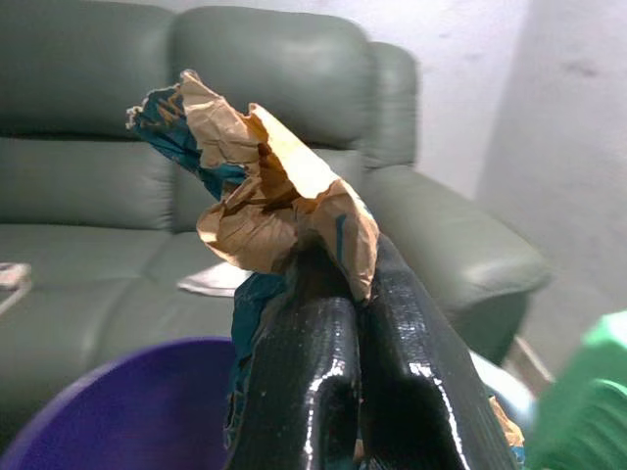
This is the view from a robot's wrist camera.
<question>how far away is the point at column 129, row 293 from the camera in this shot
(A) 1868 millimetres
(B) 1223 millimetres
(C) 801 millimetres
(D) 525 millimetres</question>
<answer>C</answer>
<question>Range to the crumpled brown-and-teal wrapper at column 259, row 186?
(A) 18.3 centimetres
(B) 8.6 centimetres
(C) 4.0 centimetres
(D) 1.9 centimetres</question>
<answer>B</answer>
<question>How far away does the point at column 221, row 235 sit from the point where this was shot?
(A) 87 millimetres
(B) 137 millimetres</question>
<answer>A</answer>
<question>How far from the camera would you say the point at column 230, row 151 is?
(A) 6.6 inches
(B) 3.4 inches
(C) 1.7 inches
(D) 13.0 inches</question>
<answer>B</answer>
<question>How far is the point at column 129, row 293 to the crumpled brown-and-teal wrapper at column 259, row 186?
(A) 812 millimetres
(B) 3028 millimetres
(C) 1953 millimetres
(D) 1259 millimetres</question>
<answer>A</answer>
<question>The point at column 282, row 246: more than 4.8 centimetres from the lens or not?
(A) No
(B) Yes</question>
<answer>B</answer>
